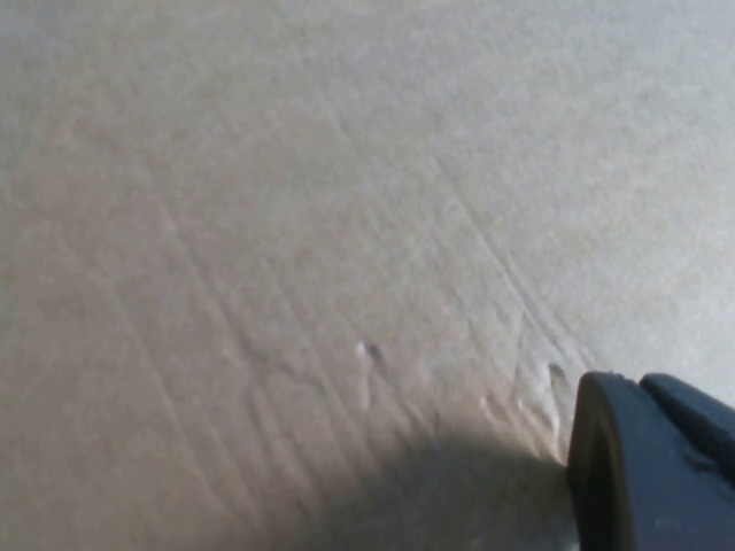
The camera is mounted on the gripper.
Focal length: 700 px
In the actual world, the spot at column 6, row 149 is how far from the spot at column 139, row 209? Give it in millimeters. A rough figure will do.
Going straight from the spot at column 6, row 149 to the spot at column 139, row 209 covers 18 millimetres.

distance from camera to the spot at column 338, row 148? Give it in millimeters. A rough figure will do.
The picture puts the spot at column 338, row 148 at a depth of 110 millimetres.

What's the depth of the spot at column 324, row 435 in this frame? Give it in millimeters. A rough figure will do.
The spot at column 324, row 435 is at a depth of 88 millimetres.

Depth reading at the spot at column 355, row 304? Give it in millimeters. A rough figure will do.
The range from the camera to the spot at column 355, row 304 is 98 millimetres.

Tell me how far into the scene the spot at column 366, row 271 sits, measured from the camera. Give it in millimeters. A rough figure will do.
Relative to the camera, the spot at column 366, row 271 sits at a depth of 101 millimetres.

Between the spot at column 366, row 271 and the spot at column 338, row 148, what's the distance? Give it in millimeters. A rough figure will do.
Going straight from the spot at column 366, row 271 to the spot at column 338, row 148 covers 22 millimetres.

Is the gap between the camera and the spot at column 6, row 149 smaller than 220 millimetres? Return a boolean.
true

